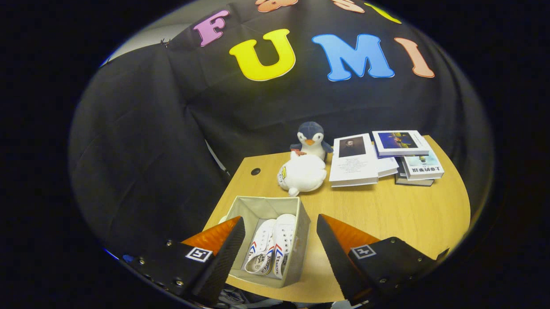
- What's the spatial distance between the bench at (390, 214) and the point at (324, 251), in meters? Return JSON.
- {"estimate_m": 0.244}
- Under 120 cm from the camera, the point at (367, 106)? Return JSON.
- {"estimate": true}
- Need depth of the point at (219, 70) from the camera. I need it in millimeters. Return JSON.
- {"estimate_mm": 657}
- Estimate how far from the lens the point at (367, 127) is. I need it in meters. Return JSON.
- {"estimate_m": 0.648}
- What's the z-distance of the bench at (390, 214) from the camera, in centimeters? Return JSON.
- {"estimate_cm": 30.2}
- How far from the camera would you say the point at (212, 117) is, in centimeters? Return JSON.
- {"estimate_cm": 86.4}
